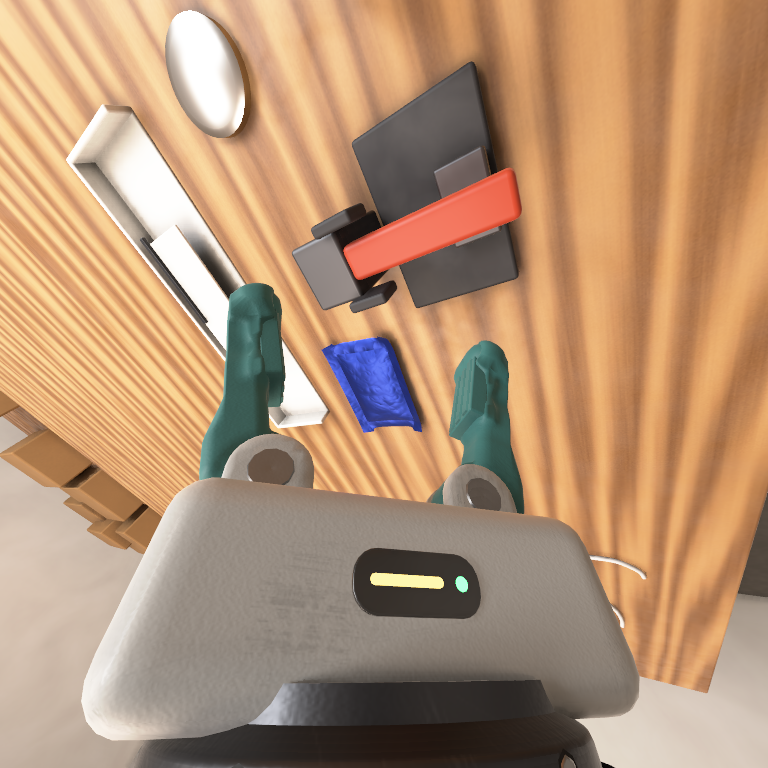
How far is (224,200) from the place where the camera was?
38.5cm

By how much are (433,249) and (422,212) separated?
2.6 cm

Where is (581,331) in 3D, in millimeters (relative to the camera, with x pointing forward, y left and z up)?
(343, -224, 60)

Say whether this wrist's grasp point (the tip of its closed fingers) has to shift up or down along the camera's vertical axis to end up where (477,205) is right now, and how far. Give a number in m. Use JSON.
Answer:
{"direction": "up", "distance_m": 0.099}

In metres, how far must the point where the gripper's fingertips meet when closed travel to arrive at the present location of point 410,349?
0.314

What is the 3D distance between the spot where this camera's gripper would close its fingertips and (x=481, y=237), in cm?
22.7

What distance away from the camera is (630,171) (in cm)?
25.3

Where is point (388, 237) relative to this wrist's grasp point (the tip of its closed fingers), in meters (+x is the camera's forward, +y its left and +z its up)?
(0.110, -0.006, 0.093)

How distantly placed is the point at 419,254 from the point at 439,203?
1.42 inches

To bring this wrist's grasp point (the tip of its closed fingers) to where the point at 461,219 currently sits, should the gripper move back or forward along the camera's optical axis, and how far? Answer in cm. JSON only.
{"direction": "forward", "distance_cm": 8.7}

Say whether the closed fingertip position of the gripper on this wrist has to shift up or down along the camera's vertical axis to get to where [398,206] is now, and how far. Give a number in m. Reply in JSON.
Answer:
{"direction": "up", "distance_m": 0.164}

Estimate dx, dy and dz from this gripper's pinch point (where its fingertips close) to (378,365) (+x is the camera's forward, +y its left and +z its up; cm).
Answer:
(33.2, 0.5, 0.8)

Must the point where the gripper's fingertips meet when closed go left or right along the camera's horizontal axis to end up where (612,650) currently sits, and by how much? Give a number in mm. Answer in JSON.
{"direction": "right", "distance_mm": 36}

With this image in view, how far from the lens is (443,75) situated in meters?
0.255

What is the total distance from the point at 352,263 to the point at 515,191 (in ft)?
0.419

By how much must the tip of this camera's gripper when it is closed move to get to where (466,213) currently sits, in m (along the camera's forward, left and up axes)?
(0.084, -0.059, 0.097)

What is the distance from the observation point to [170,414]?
0.797 m

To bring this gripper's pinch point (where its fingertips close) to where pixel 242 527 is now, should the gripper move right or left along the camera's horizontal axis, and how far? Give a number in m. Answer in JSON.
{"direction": "left", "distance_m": 0.016}

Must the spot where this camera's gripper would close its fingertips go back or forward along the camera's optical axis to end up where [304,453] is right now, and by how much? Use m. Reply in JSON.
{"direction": "back", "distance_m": 0.054}

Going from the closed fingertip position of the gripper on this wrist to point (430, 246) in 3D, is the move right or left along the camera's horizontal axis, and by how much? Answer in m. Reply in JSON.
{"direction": "right", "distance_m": 0.038}
